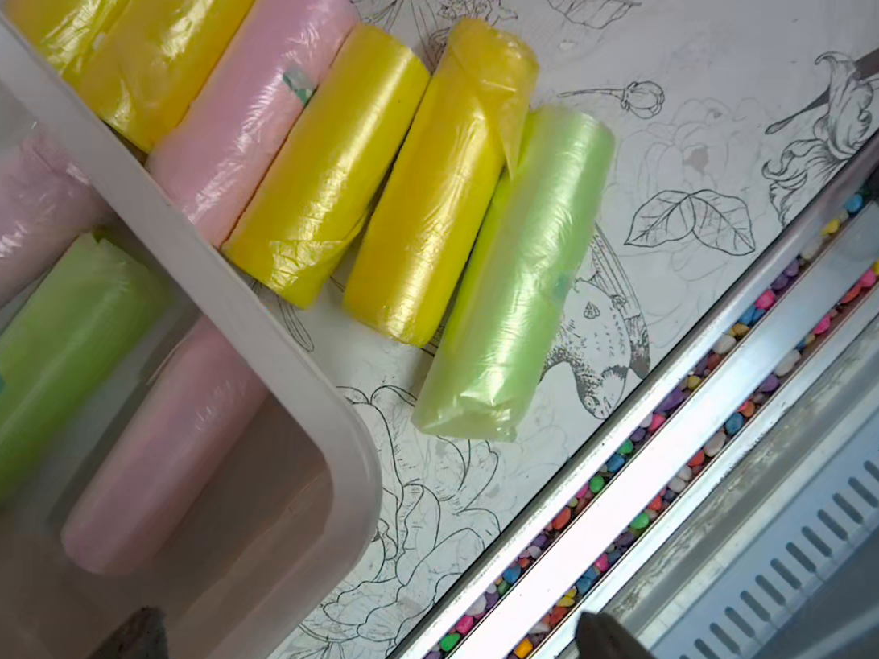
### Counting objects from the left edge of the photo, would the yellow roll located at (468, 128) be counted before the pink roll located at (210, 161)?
no

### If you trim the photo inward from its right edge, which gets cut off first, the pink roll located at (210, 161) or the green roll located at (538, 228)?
the green roll

